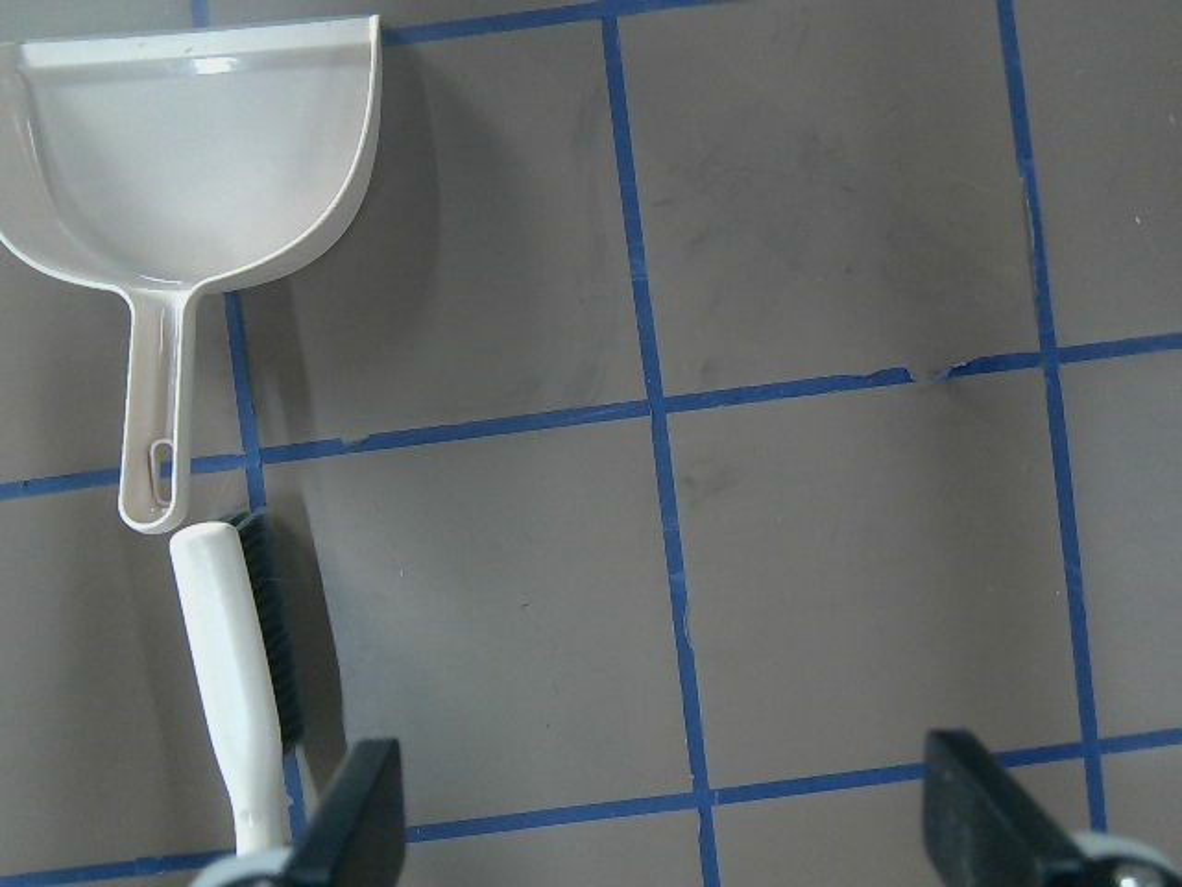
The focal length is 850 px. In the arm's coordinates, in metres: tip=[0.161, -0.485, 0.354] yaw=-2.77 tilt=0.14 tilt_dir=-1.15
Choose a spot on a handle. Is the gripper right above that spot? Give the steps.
Handle: pixel (154, 498)
Going straight down, the gripper lands at: (622, 564)
Offset right in the picture ≈ -0.253 m
Offset up in the picture ≈ 0.046 m
Picture right, in the arm's axes = (cos(yaw), sin(yaw)) = (cos(-2.77), sin(-2.77)) = (-0.932, -0.363)
Picture up, in the arm's axes = (-sin(yaw), cos(yaw)) = (0.363, -0.932)
Move = offset right × picture right + offset up × picture up = -0.253 × (-0.932, -0.363) + 0.046 × (0.363, -0.932) = (0.252, 0.049) m
Goal = tip + move = (0.161, -0.485) + (0.252, 0.049) = (0.413, -0.436) m
Length of the move = √(0.252² + 0.049²) = 0.257 m
Lined up (within 0.02 m)? 0.257 ≥ 0.02, so no
